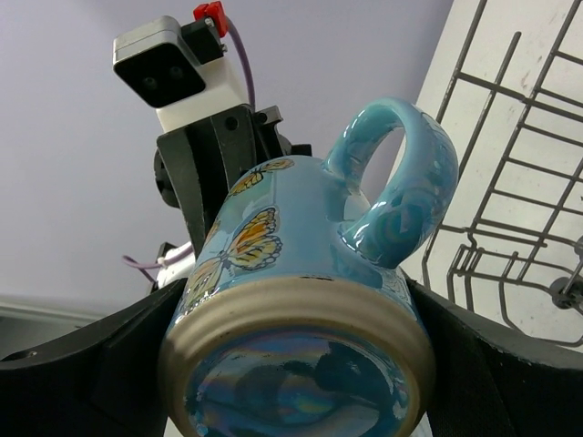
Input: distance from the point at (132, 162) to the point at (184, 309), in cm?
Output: Around 80.7 cm
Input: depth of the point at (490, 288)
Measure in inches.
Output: Around 19.4 in
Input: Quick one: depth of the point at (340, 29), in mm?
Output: Around 751 mm
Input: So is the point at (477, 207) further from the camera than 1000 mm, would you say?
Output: No
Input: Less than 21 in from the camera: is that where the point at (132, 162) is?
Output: No
